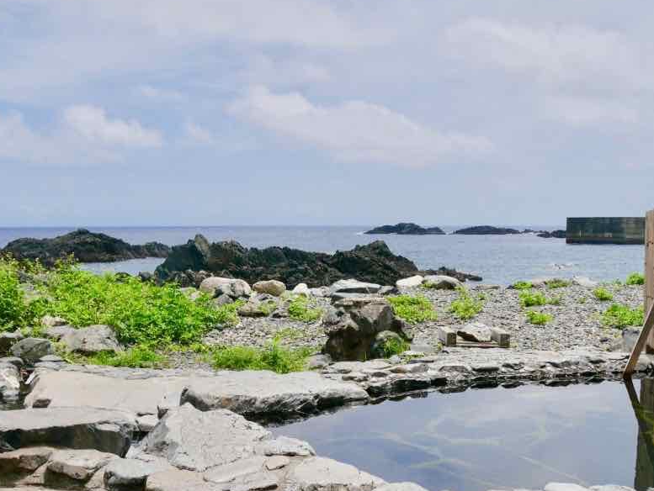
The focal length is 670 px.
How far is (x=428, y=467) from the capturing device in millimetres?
5442

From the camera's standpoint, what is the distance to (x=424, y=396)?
25.6 feet

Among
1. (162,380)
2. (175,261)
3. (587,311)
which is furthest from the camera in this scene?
(175,261)

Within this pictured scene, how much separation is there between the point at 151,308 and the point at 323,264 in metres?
18.4

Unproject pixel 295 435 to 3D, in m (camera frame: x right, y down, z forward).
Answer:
(-0.31, 1.84, 6.40)

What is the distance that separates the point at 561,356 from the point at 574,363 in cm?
26

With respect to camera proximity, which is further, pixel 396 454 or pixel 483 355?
pixel 483 355

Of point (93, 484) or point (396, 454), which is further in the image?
point (396, 454)

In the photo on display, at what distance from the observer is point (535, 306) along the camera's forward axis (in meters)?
15.1

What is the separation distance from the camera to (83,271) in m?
14.4

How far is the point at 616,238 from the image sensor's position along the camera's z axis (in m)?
65.4

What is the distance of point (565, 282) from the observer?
20.2 metres

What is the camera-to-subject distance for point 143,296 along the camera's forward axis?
12.7m

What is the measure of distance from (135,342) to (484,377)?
541 cm

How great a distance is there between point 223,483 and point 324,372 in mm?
3860

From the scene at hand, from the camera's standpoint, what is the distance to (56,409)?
5.74 metres

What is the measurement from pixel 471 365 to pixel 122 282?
9021 millimetres

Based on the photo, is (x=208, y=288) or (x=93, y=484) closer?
(x=93, y=484)

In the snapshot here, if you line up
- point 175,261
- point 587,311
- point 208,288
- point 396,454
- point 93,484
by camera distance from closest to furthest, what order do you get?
1. point 93,484
2. point 396,454
3. point 587,311
4. point 208,288
5. point 175,261

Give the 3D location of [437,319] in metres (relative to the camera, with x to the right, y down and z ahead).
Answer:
(2.20, 1.47, 13.30)

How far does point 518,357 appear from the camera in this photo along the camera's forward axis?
9.04 m

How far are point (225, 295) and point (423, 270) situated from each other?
20.0 metres

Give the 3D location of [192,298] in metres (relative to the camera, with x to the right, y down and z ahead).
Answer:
(-2.75, 1.08, 13.57)
